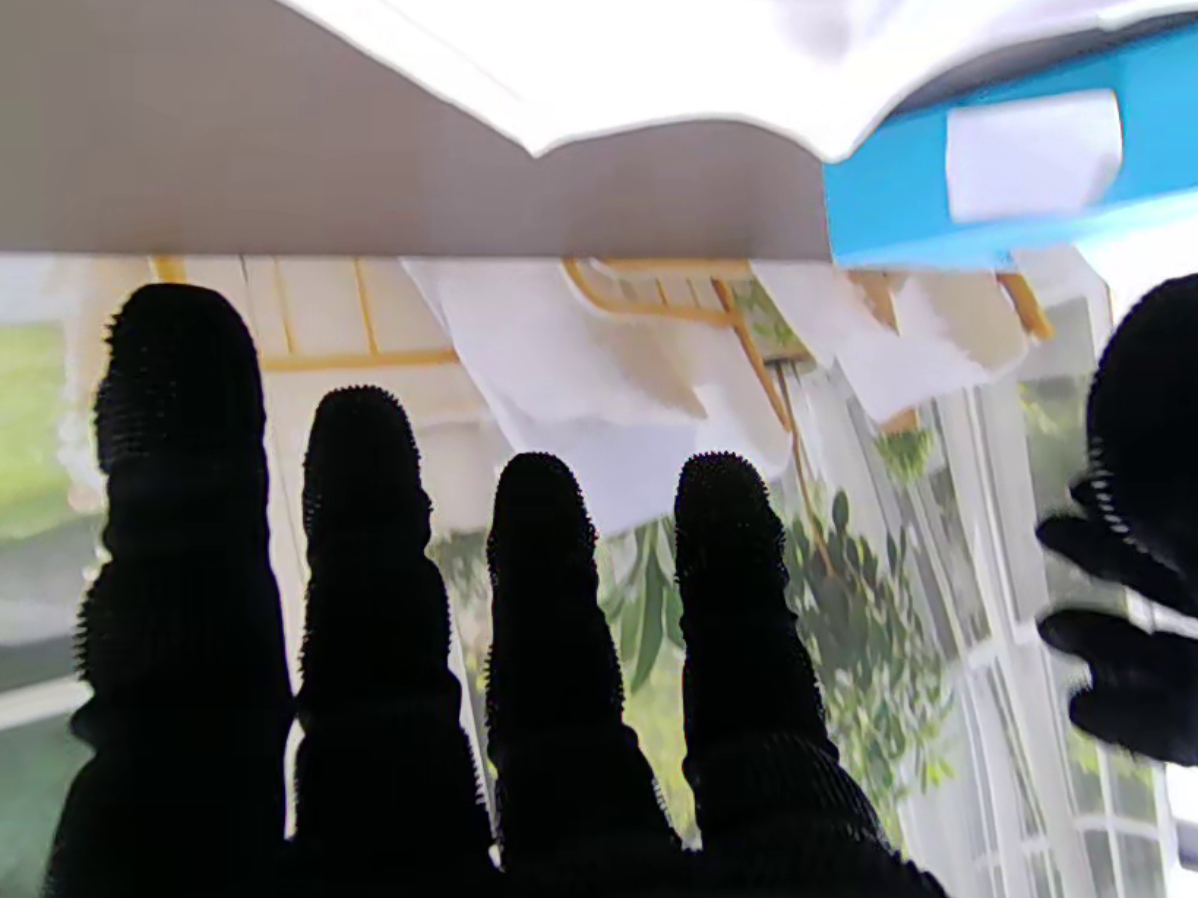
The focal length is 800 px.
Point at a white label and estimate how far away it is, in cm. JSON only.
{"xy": [1034, 152], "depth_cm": 29.9}
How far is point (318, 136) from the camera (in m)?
0.282
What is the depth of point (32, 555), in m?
0.376
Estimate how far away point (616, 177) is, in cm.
39.0
